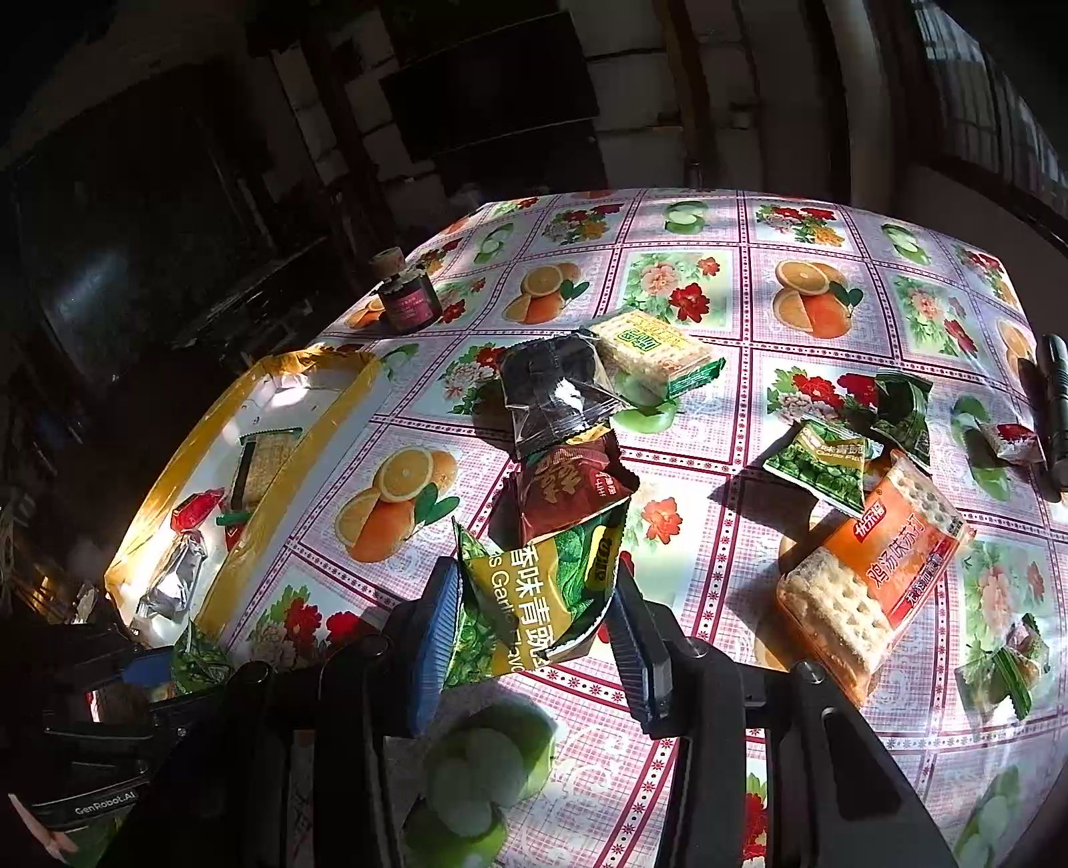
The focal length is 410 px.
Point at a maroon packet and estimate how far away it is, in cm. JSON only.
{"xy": [576, 480], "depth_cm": 18.1}
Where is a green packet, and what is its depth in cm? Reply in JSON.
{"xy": [535, 601], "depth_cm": 10.4}
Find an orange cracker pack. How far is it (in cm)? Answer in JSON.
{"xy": [854, 595], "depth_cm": 11.7}
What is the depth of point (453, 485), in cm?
24.6
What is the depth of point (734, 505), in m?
0.183
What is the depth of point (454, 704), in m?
0.154
